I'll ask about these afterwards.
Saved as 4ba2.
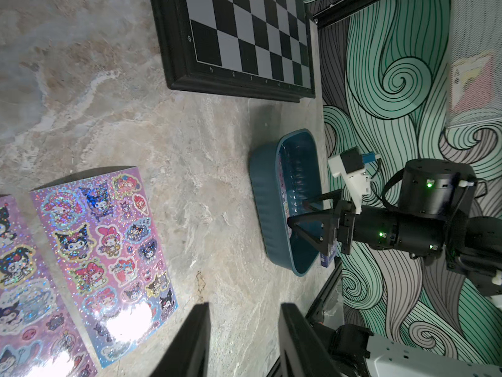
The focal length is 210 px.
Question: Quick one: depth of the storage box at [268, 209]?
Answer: 360 millimeters

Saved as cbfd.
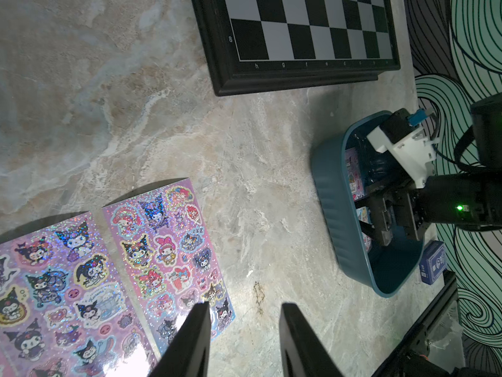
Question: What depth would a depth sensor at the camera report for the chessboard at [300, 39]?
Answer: 267 millimeters

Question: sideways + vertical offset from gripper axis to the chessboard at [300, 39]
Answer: right 70 millimeters, up 129 millimeters

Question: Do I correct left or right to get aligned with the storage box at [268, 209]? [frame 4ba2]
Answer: right

